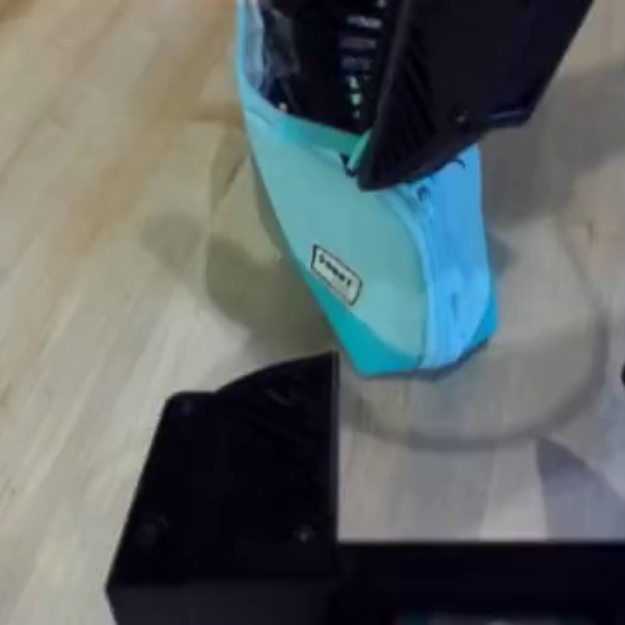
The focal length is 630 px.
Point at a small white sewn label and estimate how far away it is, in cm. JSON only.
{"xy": [339, 276], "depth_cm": 28.3}
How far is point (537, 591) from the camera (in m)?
0.102
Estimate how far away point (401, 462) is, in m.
0.297
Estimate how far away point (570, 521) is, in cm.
28.4
